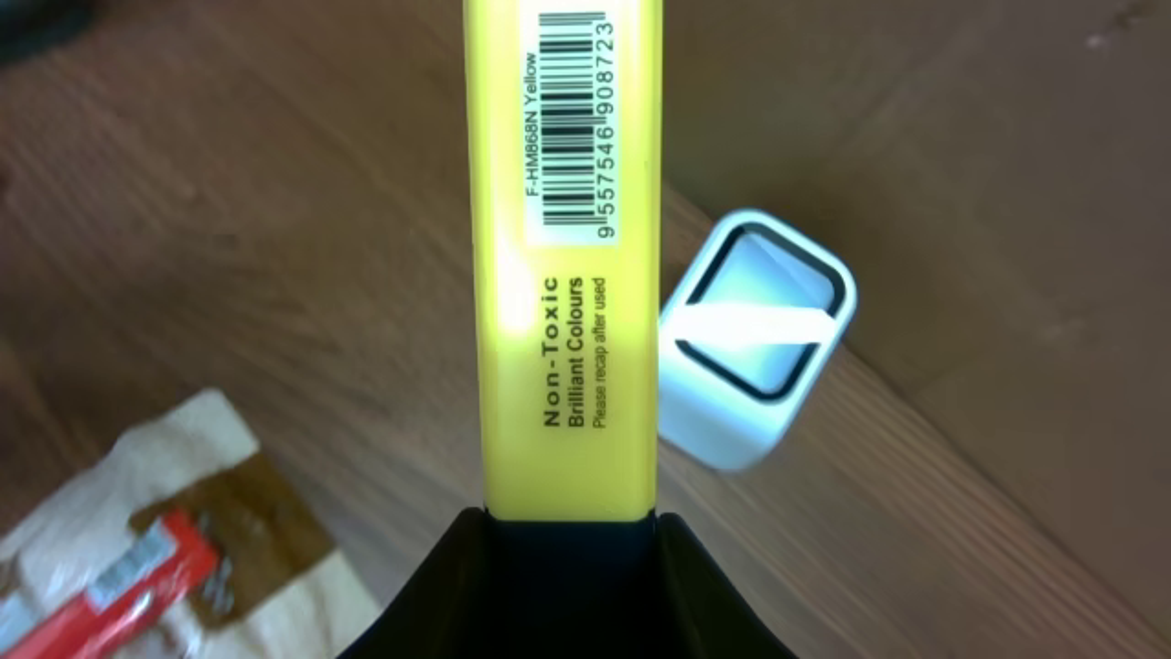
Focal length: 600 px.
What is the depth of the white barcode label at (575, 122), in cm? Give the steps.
Real span ≈ 1.2 cm
Opposite edges: (524, 122), (617, 122)
Apparent span = 617 - 524 = 93 px
Depth = focal length · real span / apparent span = 600 · 1.2 / 93 = 7.7 cm
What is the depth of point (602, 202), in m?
0.075
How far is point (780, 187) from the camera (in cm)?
37.1
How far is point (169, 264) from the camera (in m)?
0.351
